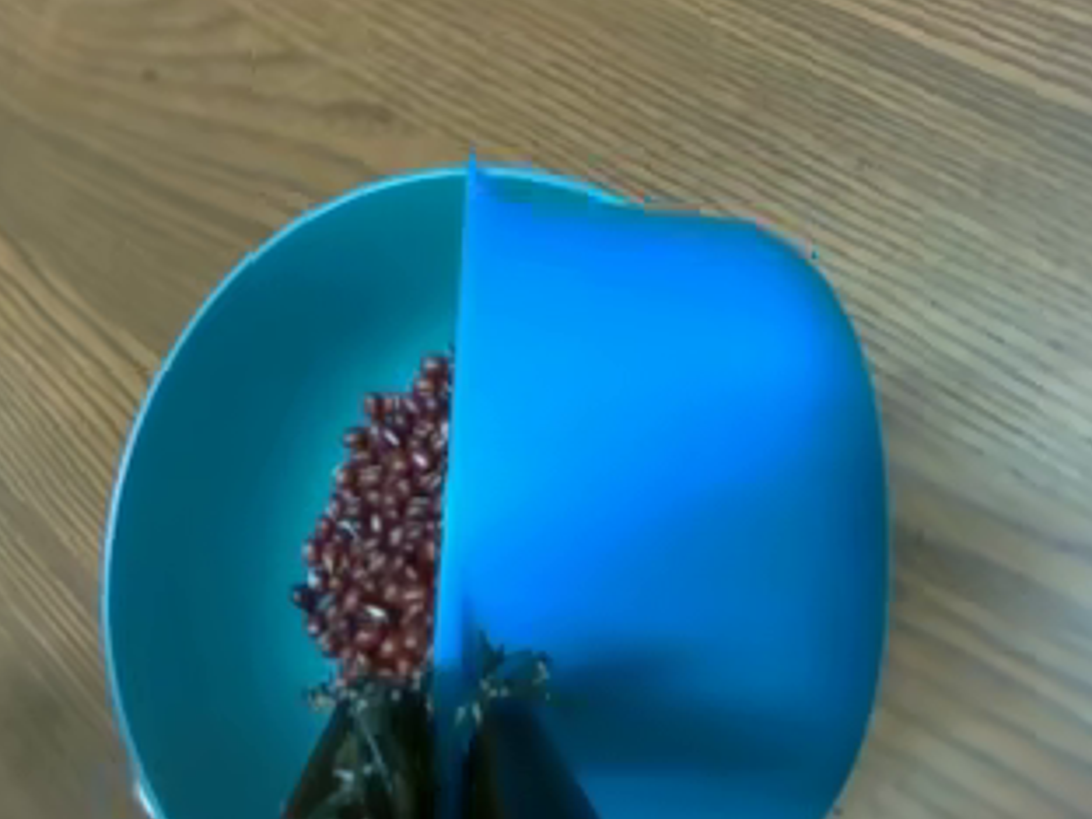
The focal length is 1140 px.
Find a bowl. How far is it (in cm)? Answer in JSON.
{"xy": [330, 309], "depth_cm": 28.7}
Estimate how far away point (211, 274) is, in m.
0.40
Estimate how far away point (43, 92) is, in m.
0.46
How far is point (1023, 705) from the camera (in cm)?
27.0
